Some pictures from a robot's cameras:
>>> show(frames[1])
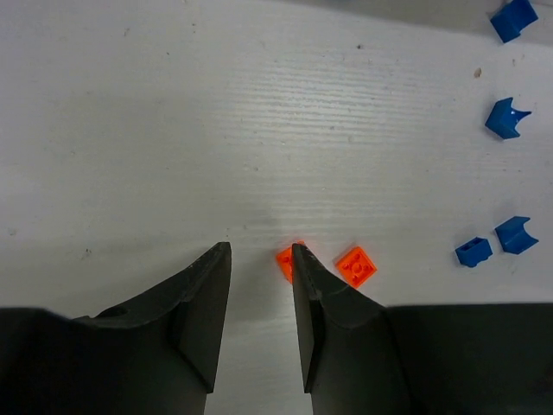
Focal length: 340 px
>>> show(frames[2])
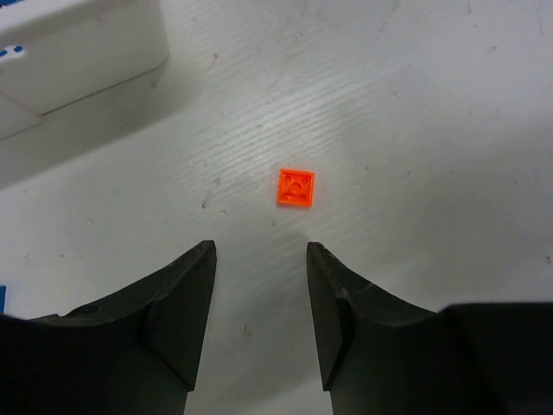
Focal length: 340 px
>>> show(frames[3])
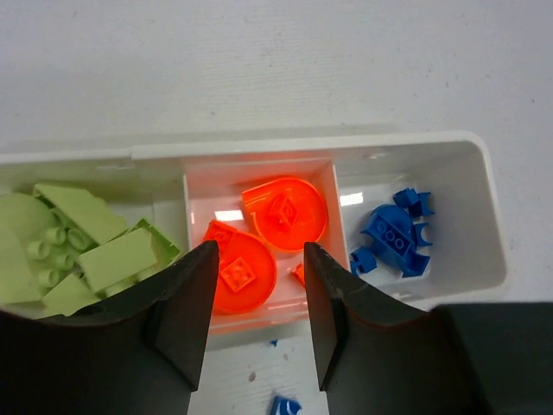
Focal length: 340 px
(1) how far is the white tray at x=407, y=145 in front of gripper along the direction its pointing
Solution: 2.7in
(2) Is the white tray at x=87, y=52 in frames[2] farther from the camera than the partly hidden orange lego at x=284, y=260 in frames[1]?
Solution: no
